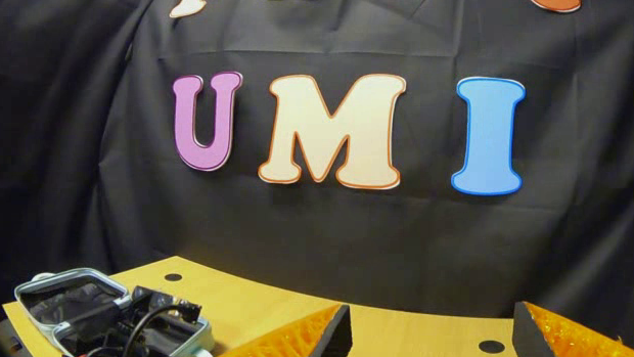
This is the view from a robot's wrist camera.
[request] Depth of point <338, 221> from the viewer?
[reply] Approx. 854 mm
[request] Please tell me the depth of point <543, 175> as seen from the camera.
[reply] Approx. 637 mm
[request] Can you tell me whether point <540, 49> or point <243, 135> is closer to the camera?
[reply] Point <540, 49>
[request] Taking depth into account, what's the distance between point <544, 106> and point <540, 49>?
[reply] Approx. 181 mm
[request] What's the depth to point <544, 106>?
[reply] Approx. 636 mm
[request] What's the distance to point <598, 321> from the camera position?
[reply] Approx. 562 mm
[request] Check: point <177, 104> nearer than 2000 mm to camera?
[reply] Yes
